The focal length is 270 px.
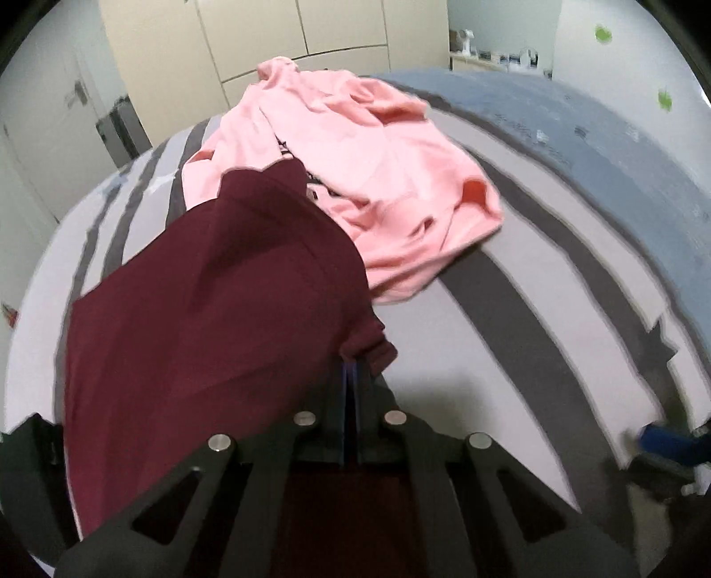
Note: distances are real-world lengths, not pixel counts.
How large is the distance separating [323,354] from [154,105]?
1263 millimetres

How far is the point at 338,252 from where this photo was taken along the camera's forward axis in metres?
0.125

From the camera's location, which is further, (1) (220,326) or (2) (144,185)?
(2) (144,185)

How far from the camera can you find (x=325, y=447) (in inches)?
2.46

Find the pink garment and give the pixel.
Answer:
(369,178)

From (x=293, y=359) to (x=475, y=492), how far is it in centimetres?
8.6

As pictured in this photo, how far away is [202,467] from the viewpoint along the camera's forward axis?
49 mm

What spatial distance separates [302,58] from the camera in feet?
2.793

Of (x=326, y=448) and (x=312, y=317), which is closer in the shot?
(x=326, y=448)

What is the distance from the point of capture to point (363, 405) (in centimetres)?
7.7

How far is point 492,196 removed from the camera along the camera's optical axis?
5.95 inches

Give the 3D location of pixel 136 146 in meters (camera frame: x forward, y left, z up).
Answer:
(0.839, 0.970, 0.666)

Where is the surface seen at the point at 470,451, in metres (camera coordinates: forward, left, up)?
(0.055, -0.031, -0.040)

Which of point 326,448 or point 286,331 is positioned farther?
point 286,331

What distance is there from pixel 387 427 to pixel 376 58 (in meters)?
1.471

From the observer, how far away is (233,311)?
0.119m

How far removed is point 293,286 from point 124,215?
314mm

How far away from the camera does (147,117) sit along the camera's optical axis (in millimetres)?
747
